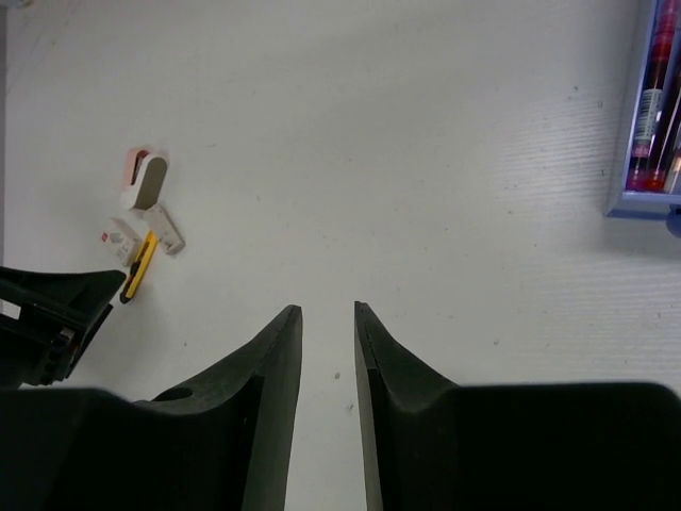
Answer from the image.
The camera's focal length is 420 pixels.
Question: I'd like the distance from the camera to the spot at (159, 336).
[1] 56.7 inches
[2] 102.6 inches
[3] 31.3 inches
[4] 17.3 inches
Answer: [4]

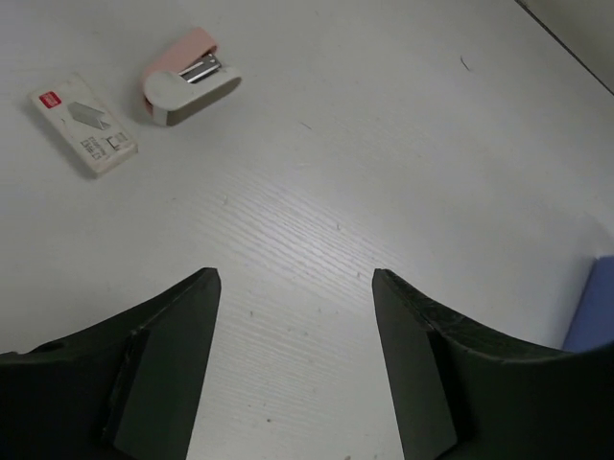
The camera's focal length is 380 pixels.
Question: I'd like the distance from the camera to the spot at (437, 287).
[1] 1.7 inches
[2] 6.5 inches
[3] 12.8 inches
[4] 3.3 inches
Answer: [3]

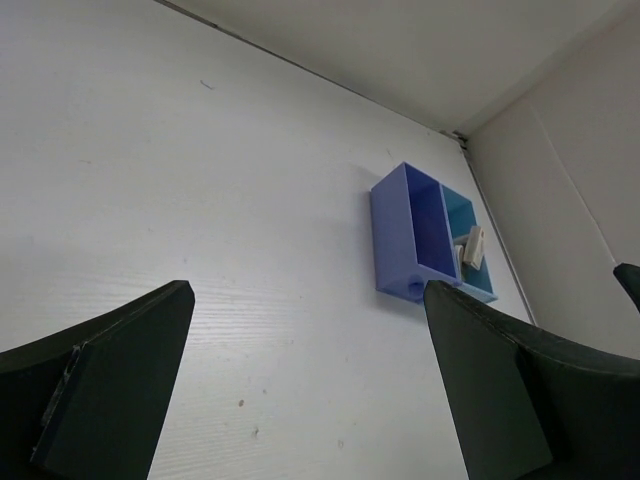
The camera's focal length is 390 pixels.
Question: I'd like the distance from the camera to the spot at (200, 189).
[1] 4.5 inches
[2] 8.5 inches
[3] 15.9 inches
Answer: [3]

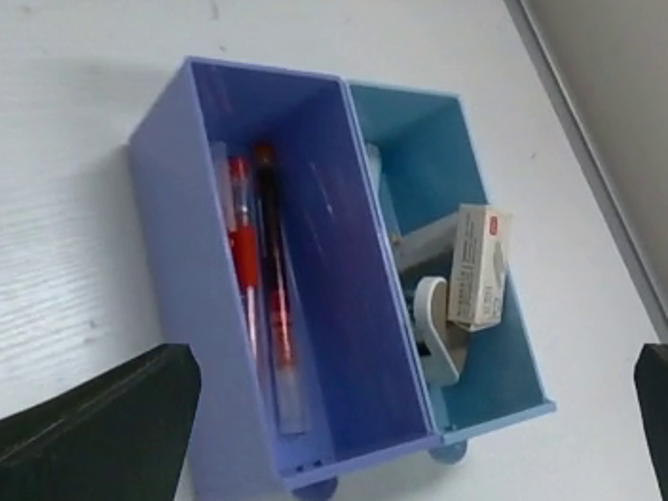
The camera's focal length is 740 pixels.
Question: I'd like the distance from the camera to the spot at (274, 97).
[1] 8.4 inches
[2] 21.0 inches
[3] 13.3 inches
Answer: [3]

